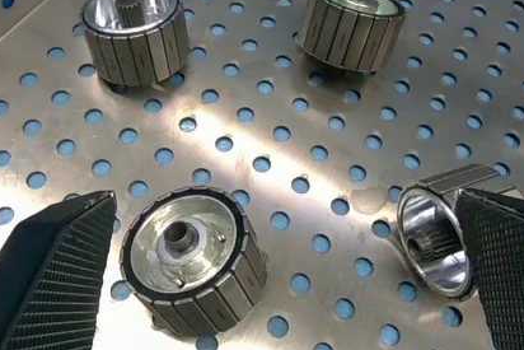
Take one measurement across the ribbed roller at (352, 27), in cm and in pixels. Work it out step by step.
True size ~ 3.6 cm
Edge pixels: (306, 12), (394, 41)
Size in the image = sqrt((394 - 306)**2 + (41 - 12)**2) = 93 px
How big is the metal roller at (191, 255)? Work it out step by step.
True size ~ 4.3 cm
Edge pixels: (156, 201), (235, 323)
Size in the image = sqrt((235 - 156)**2 + (323 - 201)**2) = 145 px
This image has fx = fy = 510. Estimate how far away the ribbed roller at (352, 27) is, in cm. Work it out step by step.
Distance from the camera = focal length * true size / size in the image = 510 * 3.6 / 93 = 19.7 cm
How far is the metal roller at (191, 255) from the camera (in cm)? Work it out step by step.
Distance from the camera = focal length * true size / size in the image = 510 * 4.3 / 145 = 15.1 cm
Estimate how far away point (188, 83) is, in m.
0.207
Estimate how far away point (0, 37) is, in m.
0.209
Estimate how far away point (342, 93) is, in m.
0.211
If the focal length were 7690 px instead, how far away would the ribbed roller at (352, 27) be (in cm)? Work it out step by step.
Distance from the camera = focal length * true size / size in the image = 7690 * 3.6 / 93 = 297.7 cm
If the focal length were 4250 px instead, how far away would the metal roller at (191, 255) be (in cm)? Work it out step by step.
Distance from the camera = focal length * true size / size in the image = 4250 * 4.3 / 145 = 126.0 cm
